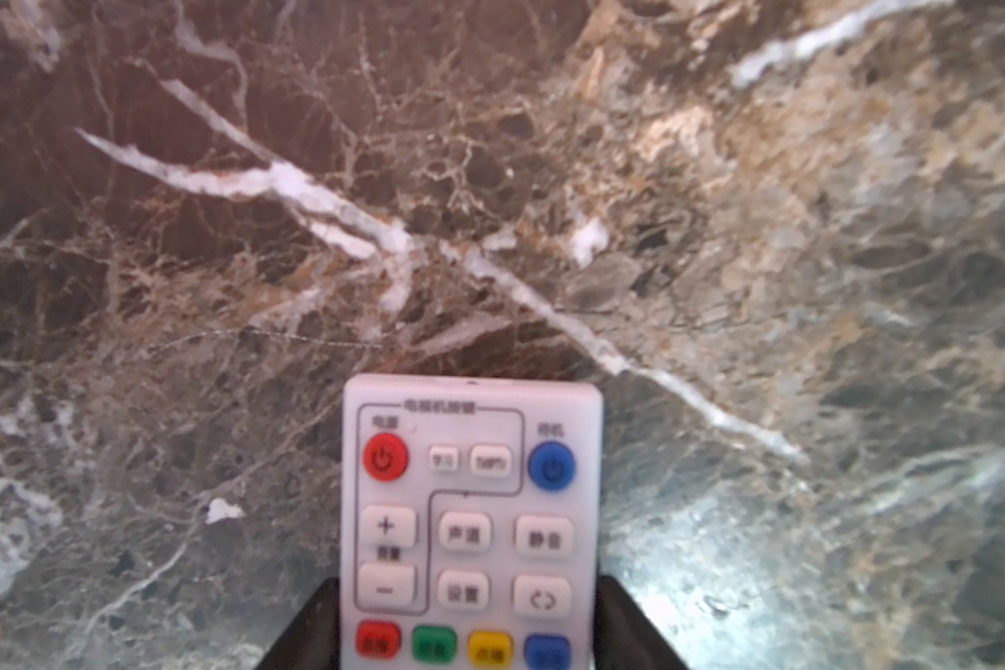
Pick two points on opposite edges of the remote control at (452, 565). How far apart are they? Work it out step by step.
Physical size ≈ 4.7 cm
Edges: (341, 563), (595, 569)
Apparent size = √((595 - 341)² + (569 - 563)²) = 254 px
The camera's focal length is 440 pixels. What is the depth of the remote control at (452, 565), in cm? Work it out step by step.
Depth = focal length × physical size / apparent size = 440 × 4.7 / 254 = 8.1 cm
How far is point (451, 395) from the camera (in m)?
0.079
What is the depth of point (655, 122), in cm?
8.9
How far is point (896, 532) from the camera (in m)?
0.091
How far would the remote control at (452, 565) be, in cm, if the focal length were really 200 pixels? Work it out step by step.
Depth = focal length × physical size / apparent size = 200 × 4.7 / 254 = 3.7 cm
